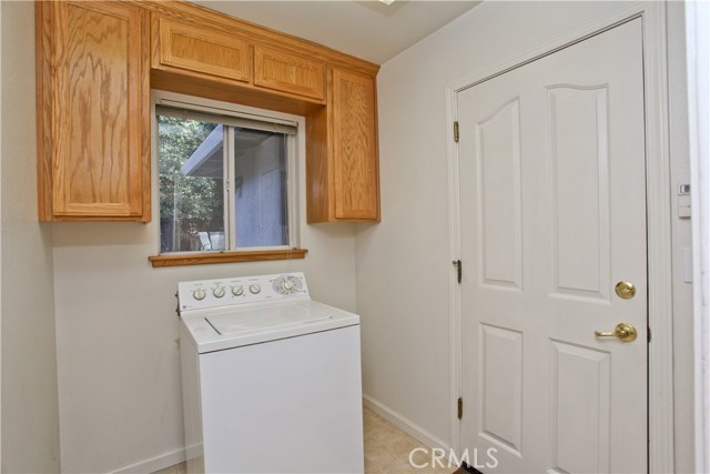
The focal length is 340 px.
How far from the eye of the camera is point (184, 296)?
1.79 meters

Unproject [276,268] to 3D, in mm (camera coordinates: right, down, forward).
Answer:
(-533, 212, 2318)

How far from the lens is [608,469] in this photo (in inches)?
52.0

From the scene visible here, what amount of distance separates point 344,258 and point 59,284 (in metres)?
1.68

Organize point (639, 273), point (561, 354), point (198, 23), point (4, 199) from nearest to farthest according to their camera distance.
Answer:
point (4, 199) < point (639, 273) < point (561, 354) < point (198, 23)

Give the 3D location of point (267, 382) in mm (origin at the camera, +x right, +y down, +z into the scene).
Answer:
(-359, 599, 1403)

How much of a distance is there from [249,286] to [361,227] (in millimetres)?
992

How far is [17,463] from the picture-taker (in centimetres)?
105

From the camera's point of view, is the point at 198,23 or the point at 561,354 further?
the point at 198,23

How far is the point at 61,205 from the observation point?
1.46 metres

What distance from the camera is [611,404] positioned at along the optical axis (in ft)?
4.29

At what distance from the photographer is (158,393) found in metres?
1.90

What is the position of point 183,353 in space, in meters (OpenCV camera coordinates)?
(-0.84, 0.57, 1.66)

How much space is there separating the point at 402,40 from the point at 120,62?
4.96 feet

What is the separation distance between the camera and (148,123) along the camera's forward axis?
165 centimetres

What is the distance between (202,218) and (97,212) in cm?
64

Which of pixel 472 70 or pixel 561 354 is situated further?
pixel 472 70

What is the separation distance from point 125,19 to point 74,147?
66 cm

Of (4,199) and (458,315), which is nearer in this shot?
(4,199)

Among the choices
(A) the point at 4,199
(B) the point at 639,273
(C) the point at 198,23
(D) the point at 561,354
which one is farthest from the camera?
(C) the point at 198,23

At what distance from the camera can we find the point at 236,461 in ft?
4.34

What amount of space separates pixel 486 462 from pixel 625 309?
1.07 metres

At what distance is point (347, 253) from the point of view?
8.73ft
